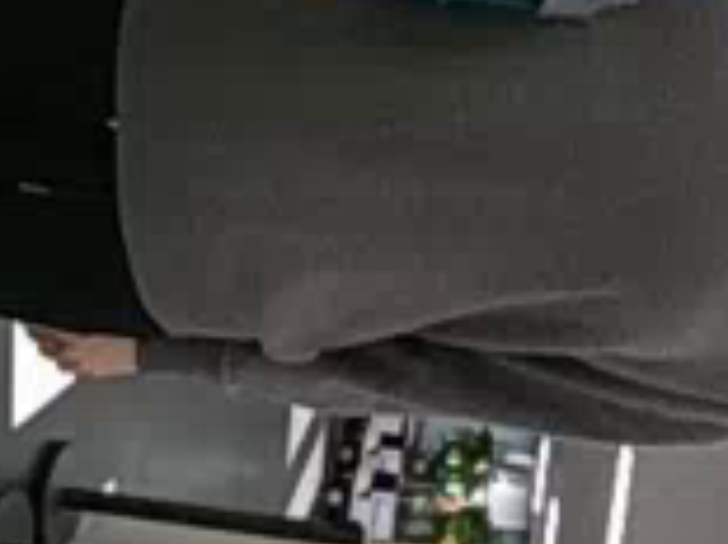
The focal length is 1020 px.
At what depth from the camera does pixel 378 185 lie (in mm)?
680

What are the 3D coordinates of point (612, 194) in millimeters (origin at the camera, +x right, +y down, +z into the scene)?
(159, -51, 670)

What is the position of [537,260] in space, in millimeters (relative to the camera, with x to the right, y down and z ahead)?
(113, -8, 685)

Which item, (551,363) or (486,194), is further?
(551,363)

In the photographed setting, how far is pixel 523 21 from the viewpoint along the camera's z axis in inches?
25.85

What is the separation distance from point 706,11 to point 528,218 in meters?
0.171

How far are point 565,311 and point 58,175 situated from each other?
377mm

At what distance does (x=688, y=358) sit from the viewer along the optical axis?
72.4cm

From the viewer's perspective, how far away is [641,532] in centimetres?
799.1

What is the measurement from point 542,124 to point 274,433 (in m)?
5.987

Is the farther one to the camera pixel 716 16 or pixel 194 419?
pixel 194 419

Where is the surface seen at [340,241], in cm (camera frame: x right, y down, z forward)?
(-1.7, -2.1, 69.7)

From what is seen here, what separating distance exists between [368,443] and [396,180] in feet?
32.471

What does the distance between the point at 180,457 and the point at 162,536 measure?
1.106m

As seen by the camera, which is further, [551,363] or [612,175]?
[551,363]

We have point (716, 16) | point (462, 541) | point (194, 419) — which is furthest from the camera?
point (462, 541)

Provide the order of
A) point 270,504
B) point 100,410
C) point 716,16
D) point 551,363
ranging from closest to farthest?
1. point 716,16
2. point 551,363
3. point 100,410
4. point 270,504

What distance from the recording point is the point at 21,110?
2.357 feet

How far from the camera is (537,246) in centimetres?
68.3

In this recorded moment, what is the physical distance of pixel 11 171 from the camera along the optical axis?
741 mm

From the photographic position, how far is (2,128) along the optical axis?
2.386ft

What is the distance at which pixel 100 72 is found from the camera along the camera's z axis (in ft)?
2.323

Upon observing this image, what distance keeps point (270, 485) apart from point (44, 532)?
388.8cm
